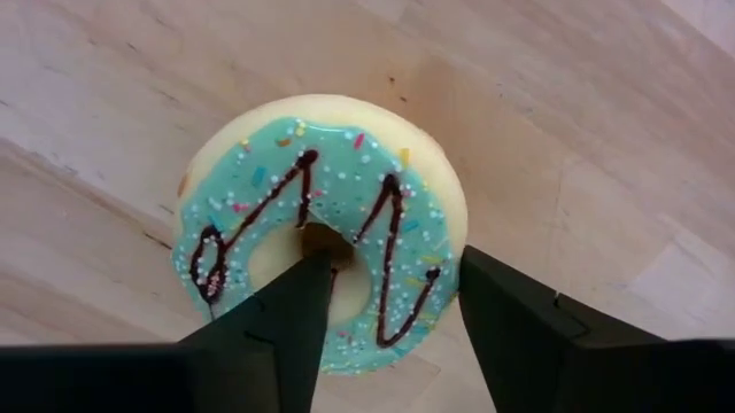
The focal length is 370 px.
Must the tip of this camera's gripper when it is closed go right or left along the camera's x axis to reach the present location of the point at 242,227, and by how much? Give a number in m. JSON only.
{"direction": "left", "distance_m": 0.041}

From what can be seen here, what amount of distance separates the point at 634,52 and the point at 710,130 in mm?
35

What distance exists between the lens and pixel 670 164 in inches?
4.48

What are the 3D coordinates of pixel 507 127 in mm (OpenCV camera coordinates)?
(42, -23, 112)

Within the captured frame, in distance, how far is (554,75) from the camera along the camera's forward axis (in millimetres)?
106

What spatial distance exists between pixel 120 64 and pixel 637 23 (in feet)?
0.483

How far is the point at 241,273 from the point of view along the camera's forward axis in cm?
9.6

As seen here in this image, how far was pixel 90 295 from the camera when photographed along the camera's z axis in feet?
0.444

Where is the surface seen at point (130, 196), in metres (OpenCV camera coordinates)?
(-0.078, -0.002, 0.122)

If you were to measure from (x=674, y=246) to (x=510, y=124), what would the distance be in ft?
0.235

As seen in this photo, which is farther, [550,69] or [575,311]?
[550,69]

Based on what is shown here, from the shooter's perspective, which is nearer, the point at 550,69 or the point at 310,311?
the point at 310,311

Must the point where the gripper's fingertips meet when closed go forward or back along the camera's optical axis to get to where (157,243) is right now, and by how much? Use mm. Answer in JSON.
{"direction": "forward", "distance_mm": 19}

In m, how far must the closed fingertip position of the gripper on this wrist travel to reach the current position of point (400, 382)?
0.064

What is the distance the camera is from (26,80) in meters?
0.111

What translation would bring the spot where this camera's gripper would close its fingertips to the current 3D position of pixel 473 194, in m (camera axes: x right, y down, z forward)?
(0.024, -0.022, 0.010)

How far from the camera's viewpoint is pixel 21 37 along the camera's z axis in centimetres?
10.6

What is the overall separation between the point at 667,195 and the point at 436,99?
8.1cm

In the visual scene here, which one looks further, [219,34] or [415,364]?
[415,364]

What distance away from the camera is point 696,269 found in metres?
0.125

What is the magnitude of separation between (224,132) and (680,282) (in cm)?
15.4

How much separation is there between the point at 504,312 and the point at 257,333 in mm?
50

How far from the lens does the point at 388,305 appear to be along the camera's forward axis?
99 mm

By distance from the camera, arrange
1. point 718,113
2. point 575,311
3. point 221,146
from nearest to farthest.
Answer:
point 575,311, point 221,146, point 718,113

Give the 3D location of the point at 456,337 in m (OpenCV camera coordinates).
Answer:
(0.034, 0.050, 0.138)

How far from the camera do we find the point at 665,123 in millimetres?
110

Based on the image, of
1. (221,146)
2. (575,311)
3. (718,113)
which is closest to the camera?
(575,311)
